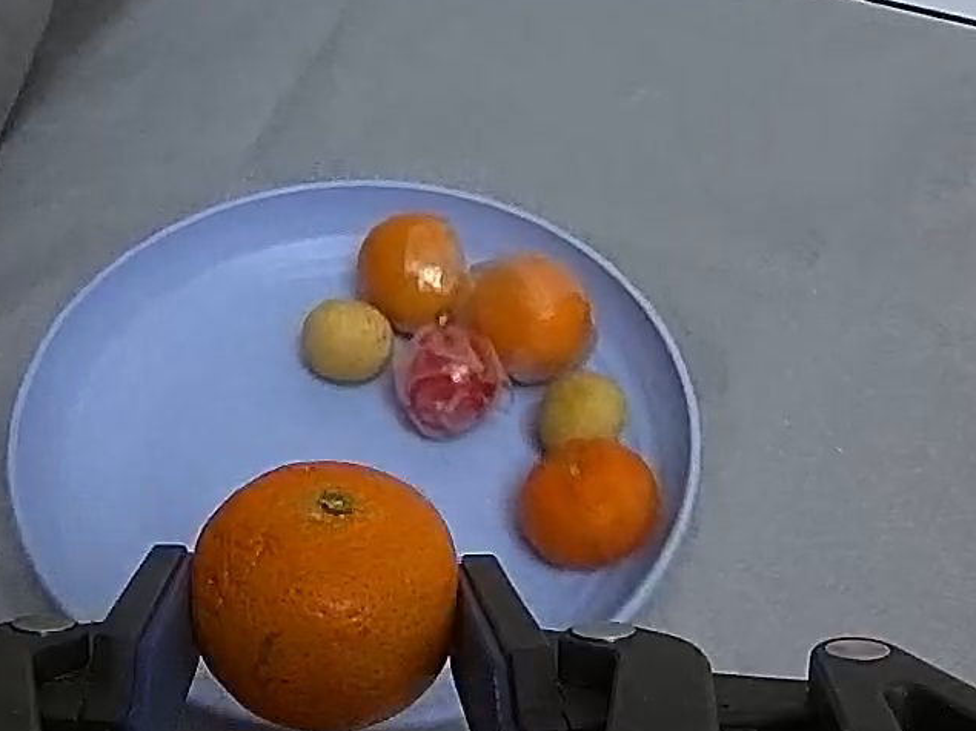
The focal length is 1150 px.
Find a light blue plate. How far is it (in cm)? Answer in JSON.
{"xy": [169, 384], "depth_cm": 36.4}
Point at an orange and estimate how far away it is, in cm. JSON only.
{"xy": [323, 579], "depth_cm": 12.8}
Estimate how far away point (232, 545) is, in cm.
13.4
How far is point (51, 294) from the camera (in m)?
0.406
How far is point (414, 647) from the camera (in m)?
0.129
